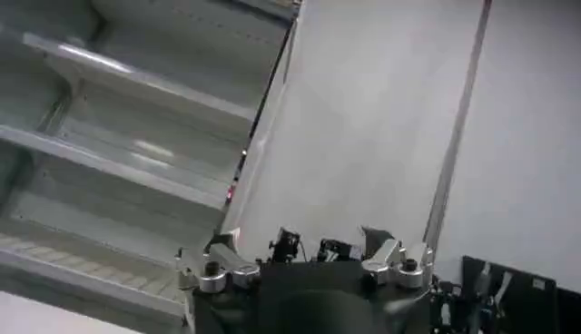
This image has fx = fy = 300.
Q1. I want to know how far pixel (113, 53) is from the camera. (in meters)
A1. Approx. 1.458 m.

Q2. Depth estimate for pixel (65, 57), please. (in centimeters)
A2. Approx. 109.0 cm.

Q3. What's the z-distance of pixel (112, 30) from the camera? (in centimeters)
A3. Approx. 146.6 cm.

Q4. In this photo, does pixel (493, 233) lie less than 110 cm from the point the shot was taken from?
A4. Nope.

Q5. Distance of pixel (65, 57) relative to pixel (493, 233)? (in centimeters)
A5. Approx. 224.1 cm.

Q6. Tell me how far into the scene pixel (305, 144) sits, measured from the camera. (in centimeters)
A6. Approx. 164.5 cm.

